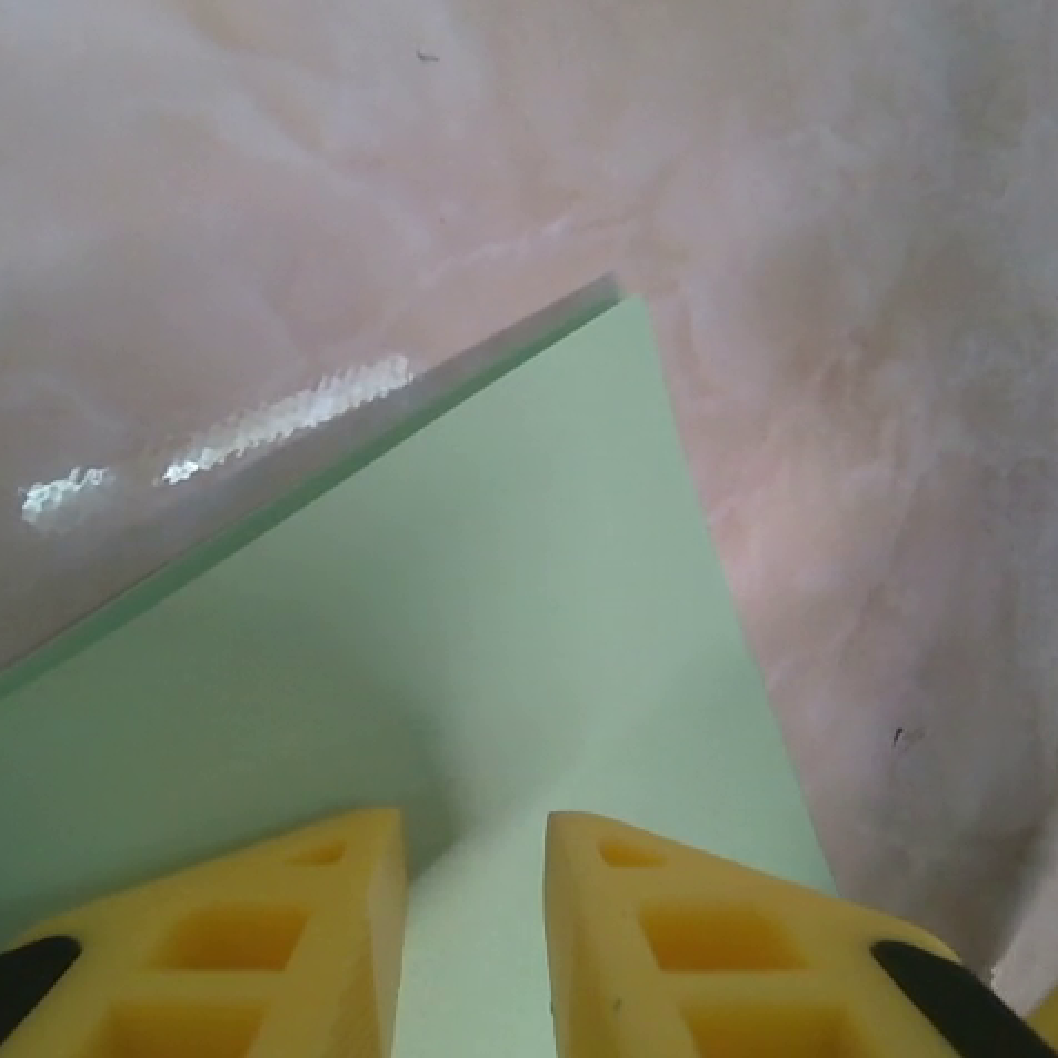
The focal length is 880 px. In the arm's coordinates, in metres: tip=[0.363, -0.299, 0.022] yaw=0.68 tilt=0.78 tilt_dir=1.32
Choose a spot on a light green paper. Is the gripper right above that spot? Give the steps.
Light green paper: pixel (487, 636)
Going straight down, the gripper lands at: (436, 833)
Offset right in the image ~ 0.006 m
Offset up in the image ~ 0.022 m
Image right, in the arm's axes = (cos(yaw), sin(yaw)) = (cos(0.68), sin(0.68)) = (0.778, 0.629)
Image up, in the arm's axes = (-sin(yaw), cos(yaw)) = (-0.629, 0.778)
Move = offset right * image right + offset up * image up = 0.006 * (0.778, 0.629) + 0.022 * (-0.629, 0.778) = (-0.009, 0.021) m
Target = tip + move = (0.363, -0.299) + (-0.009, 0.021) = (0.354, -0.278) m
Distance to move = sqrt((-0.009)**2 + 0.021**2) = 0.023 m
Lined up (within 0.02 m)? 0.023 >= 0.02, so no
